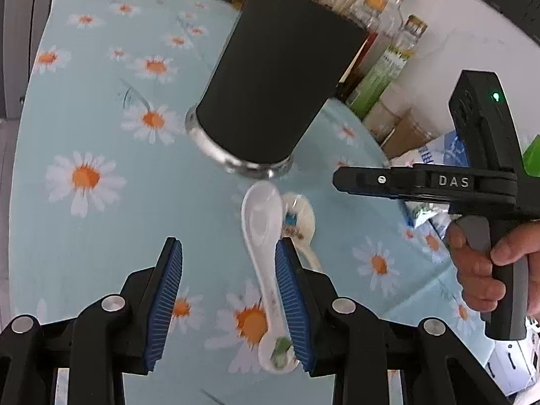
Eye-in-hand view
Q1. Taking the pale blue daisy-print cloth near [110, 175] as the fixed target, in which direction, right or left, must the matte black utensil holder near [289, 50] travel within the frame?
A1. left

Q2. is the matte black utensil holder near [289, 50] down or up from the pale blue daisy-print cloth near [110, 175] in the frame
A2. up

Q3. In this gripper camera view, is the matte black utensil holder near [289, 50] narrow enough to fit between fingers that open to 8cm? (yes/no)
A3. no

